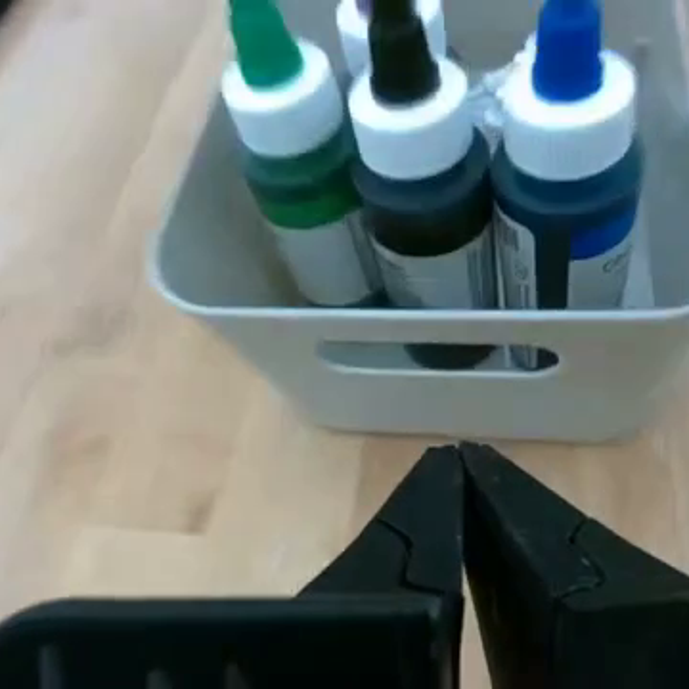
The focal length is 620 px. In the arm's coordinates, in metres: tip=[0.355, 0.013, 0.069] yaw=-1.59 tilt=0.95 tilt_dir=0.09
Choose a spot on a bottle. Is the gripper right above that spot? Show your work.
Bottle: pixel (567, 165)
Where the gripper would land: (473, 577)
Gap right in the picture ~ 0.029 m
Gap up in the picture ~ 0.063 m
Picture right, in the arm's axes = (cos(yaw), sin(yaw)) = (cos(-1.59), sin(-1.59)) = (-0.019, -1.000)
Picture up, in the arm's axes = (-sin(yaw), cos(yaw)) = (1.000, -0.019)
Move = gap right * picture right + gap up * picture up = 0.029 * (-0.019, -1.000) + 0.063 * (1.000, -0.019) = (0.062, -0.030) m
Goal = tip + move = (0.355, 0.013) + (0.062, -0.030) = (0.417, -0.017) m
Distance to move = sqrt(0.062**2 + (-0.030)**2) = 0.069 m
Lined up (within 0.02 m)? 0.069 >= 0.02, so no
